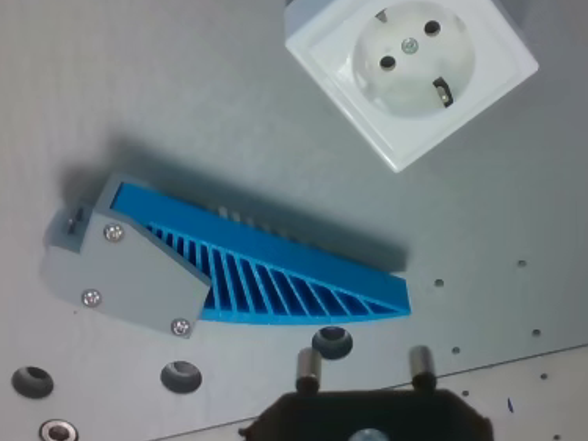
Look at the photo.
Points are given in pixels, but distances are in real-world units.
Question: Compute the norm of the vector from the spot at 284,302 to the spot at 408,99.
Answer: 9.5 cm

Question: Compute the depth of the spot at 152,196 in camera coordinates.
Answer: 37.2 cm

Question: how far away is the spot at 14,124 from the camera in this shot
Answer: 37.5 cm

Question: Depth of the spot at 408,99 from the viewer?
Answer: 32.7 cm

Question: How far is the spot at 284,302 from where the picture was taken?
Answer: 37.0 cm

Question: is the camera less than 20 cm away from the spot at 406,29
Answer yes or no.
Answer: No

Question: Give the depth of the spot at 126,105 relative to the camera.
Answer: 37.0 cm

